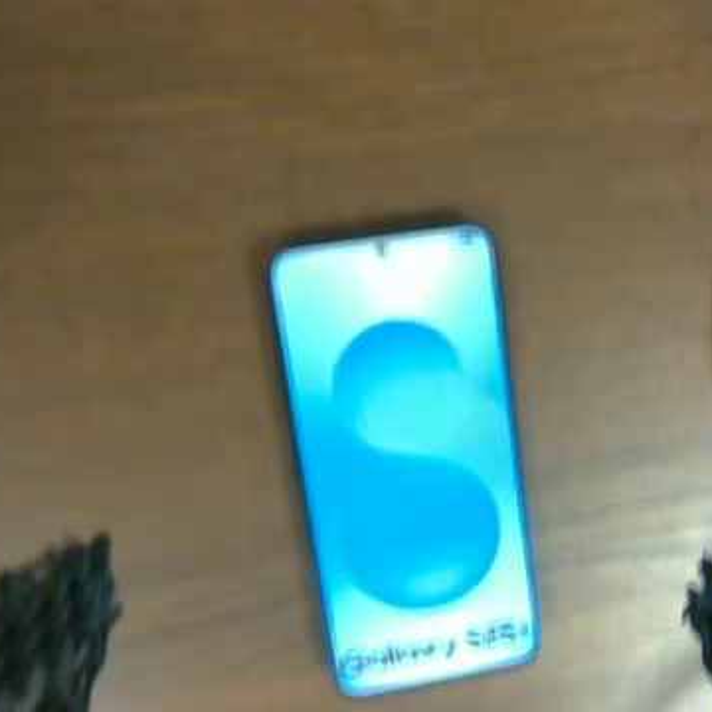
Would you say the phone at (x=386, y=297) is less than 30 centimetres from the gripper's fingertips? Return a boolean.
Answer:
true
